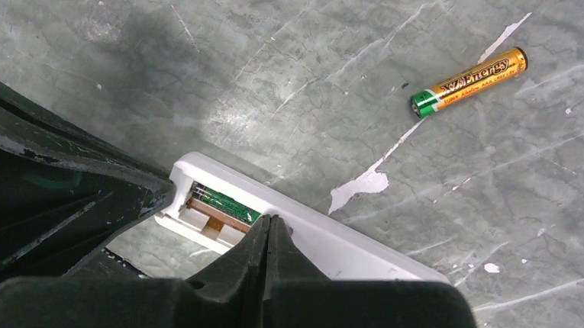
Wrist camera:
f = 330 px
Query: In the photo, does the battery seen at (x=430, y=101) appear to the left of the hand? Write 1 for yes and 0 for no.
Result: 0
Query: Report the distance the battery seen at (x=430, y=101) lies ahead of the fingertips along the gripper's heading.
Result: 2.9 cm
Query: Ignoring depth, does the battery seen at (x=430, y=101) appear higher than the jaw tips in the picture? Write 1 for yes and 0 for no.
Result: 1
